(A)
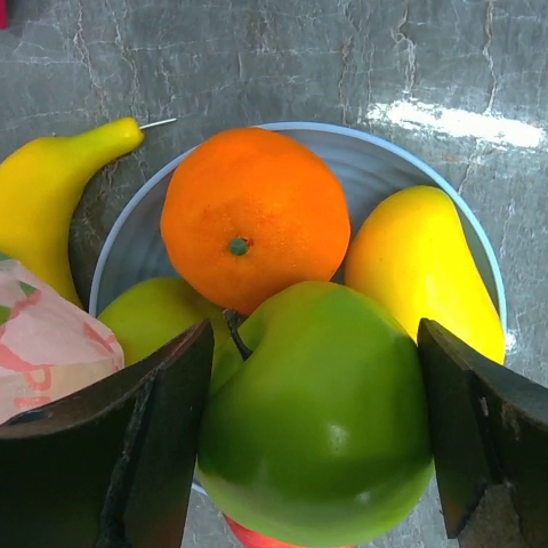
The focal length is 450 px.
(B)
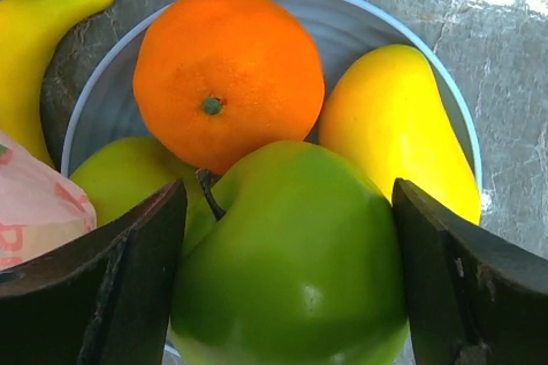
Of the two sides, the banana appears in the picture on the left.
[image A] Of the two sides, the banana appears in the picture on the left.
